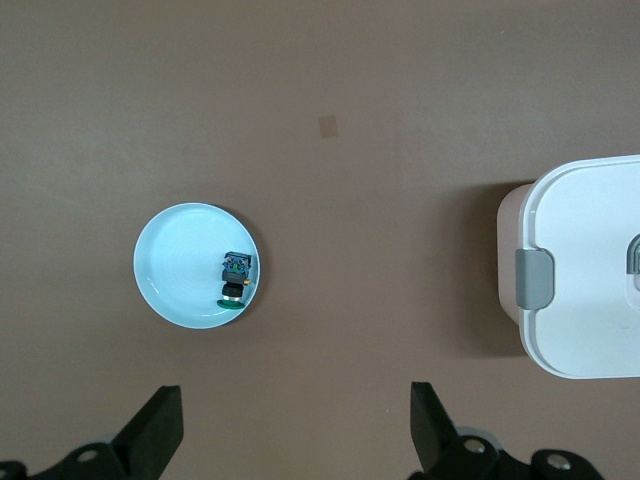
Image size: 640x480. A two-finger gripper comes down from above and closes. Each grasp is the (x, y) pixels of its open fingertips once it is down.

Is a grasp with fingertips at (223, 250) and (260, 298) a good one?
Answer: No

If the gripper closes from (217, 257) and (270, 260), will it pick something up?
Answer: Yes

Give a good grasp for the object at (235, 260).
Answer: [[214, 283], [270, 266]]

